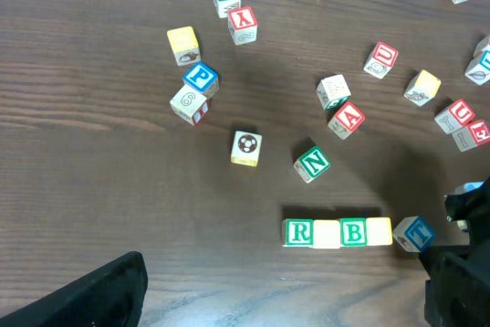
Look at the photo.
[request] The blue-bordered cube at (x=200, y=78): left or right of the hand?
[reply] Left.
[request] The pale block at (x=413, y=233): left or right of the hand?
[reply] Right.
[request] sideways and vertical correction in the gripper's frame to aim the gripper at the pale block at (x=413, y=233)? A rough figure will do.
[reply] Right by 14 cm / down by 14 cm.
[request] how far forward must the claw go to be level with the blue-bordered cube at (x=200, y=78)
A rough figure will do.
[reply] Approx. 28 cm.
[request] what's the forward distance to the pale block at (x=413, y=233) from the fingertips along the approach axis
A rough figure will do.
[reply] Approx. 19 cm.
